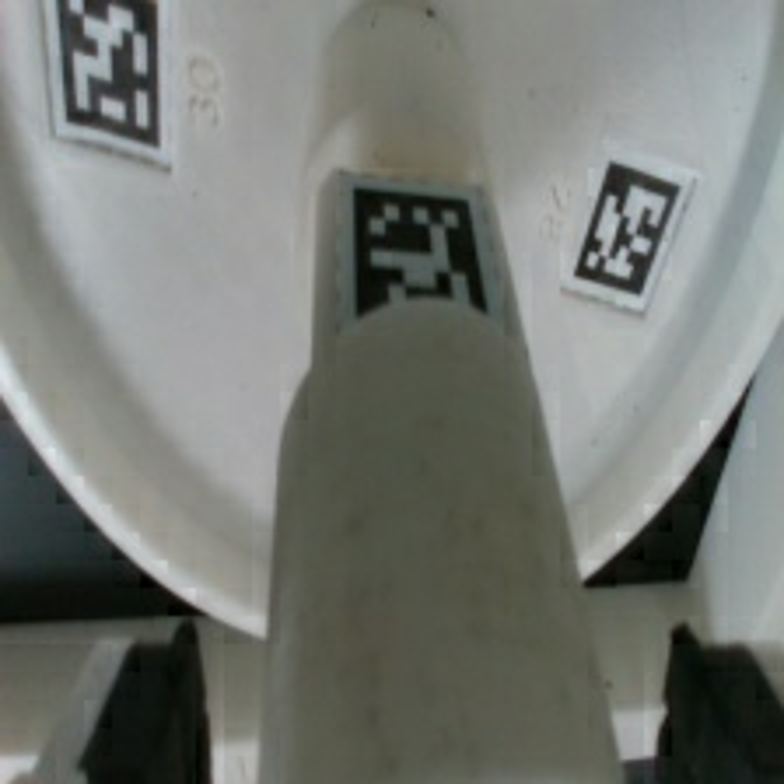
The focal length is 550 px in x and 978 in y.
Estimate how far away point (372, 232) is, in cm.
9.1
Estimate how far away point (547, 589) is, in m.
0.061
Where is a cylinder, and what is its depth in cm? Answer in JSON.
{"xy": [428, 624], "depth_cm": 5.7}
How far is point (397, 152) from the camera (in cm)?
10.7
